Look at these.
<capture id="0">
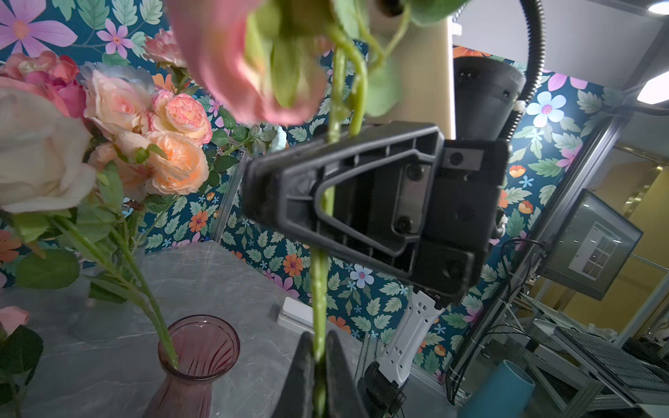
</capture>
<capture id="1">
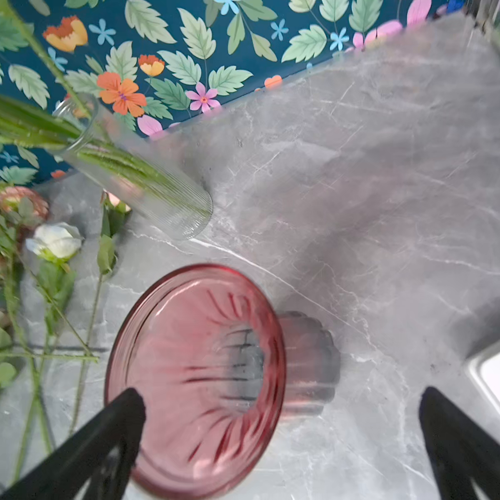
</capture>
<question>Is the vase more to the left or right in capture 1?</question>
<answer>Left</answer>
